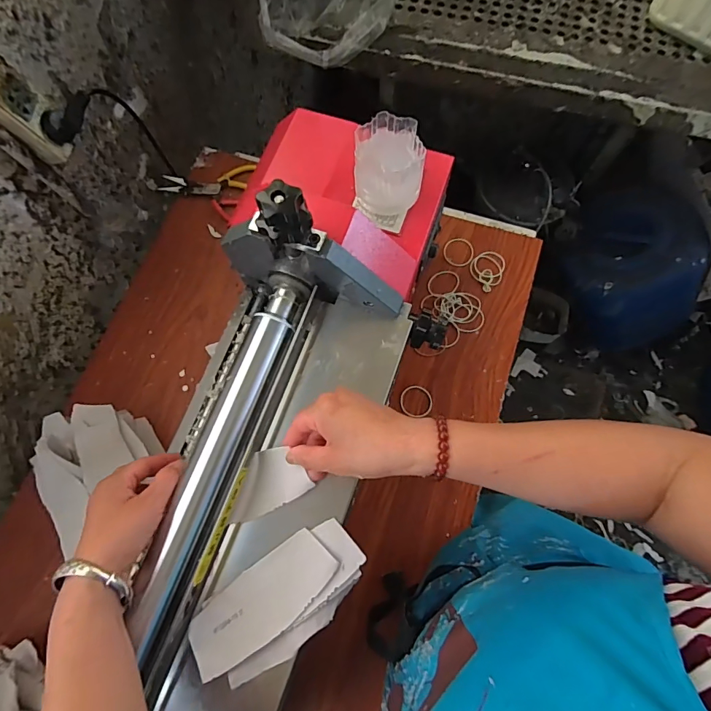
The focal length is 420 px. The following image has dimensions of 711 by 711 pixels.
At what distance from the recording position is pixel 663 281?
3.225 feet

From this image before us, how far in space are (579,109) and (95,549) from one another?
0.859 meters

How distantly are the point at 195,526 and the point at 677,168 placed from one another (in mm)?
1247

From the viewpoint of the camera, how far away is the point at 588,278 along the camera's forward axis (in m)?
1.039

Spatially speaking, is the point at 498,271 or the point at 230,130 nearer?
the point at 498,271

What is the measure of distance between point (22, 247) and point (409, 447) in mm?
629

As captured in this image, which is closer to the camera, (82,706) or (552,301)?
(82,706)

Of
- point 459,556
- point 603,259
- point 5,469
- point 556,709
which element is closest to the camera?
point 556,709

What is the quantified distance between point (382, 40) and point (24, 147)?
1.821 feet

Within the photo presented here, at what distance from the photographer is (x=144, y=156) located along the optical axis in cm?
78.3

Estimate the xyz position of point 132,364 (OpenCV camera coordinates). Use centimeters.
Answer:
(-33.9, 1.5, 64.3)

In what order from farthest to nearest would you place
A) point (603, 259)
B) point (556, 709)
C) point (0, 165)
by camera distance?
point (603, 259) > point (0, 165) > point (556, 709)

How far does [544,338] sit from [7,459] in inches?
52.84

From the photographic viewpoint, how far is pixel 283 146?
20.25 inches

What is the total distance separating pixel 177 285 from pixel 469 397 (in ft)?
1.614

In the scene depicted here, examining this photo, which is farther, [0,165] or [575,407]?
[575,407]

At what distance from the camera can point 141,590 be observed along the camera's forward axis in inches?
13.67

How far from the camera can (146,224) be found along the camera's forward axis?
0.843 meters

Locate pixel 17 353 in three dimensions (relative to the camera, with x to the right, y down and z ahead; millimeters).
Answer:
(-515, -3, 644)

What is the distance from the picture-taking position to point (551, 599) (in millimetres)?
241

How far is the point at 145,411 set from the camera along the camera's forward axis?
0.622 metres

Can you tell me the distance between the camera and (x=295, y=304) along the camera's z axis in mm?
428

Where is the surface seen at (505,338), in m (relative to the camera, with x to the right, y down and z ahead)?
(0.228, -0.025, 0.636)
